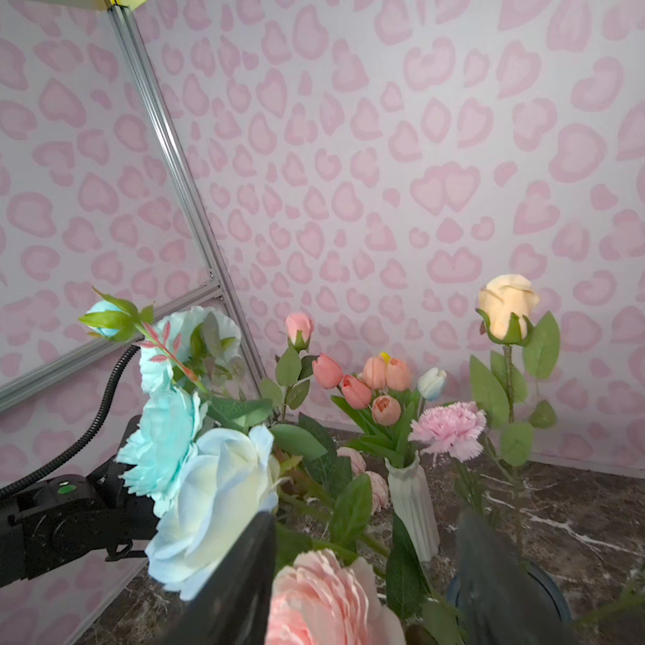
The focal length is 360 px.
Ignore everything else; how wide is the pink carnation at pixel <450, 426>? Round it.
4 cm.
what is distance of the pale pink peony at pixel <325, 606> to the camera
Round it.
17 cm.
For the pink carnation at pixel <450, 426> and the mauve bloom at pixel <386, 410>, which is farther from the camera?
The mauve bloom.
